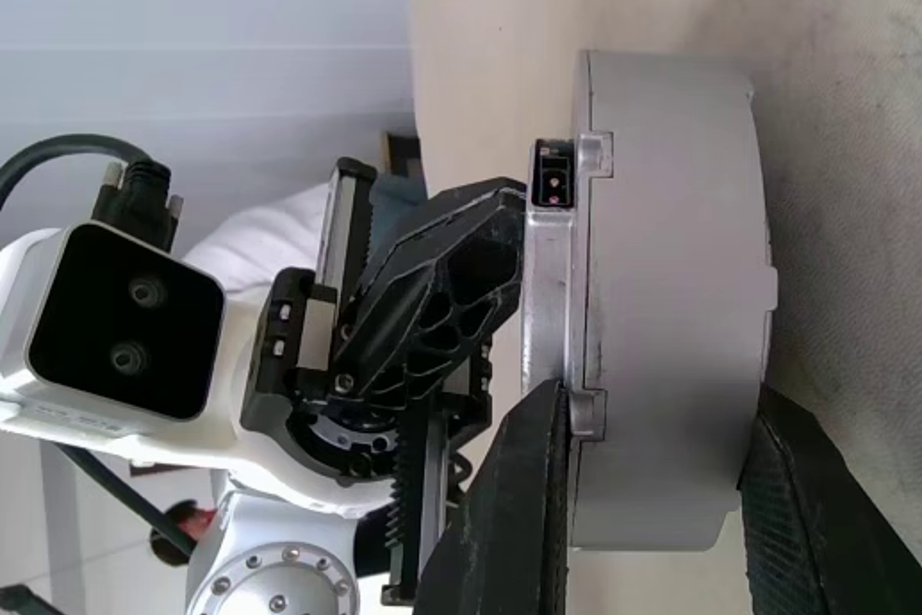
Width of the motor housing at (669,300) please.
About 0.03 metres
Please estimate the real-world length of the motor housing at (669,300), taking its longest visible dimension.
About 0.07 metres
